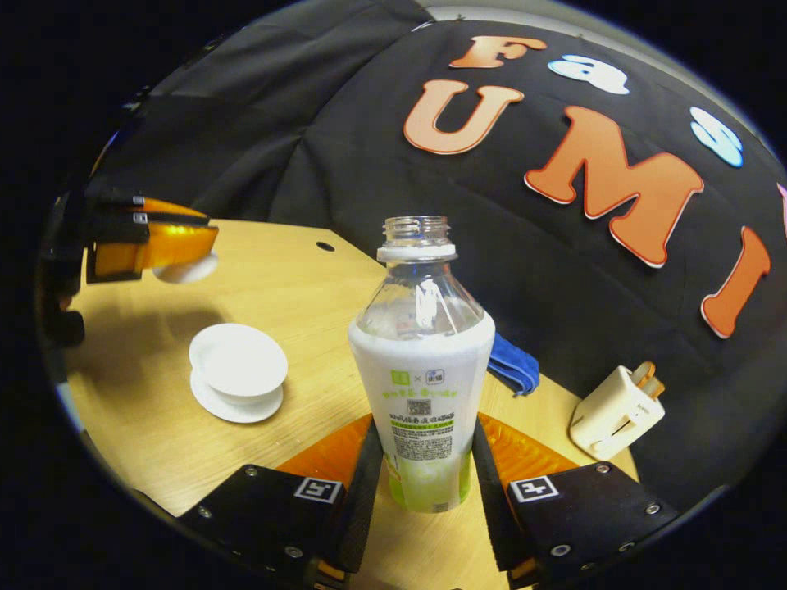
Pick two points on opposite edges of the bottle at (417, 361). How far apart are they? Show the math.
Actual size: about 4.7 cm
Edge pixels: (352, 351), (483, 373)
Apparent size = sqrt((483 - 352)^2 + (373 - 351)^2) = 133 px
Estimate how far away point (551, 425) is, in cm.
36.6
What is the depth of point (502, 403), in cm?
37.2
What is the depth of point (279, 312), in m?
0.330
